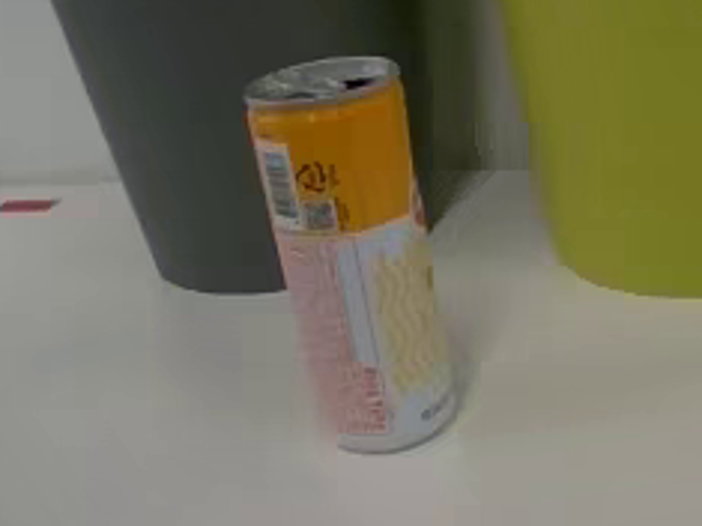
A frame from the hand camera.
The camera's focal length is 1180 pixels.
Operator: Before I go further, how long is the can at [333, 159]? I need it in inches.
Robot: 5.5
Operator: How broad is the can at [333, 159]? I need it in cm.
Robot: 5.1
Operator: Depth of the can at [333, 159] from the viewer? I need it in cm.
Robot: 37.5
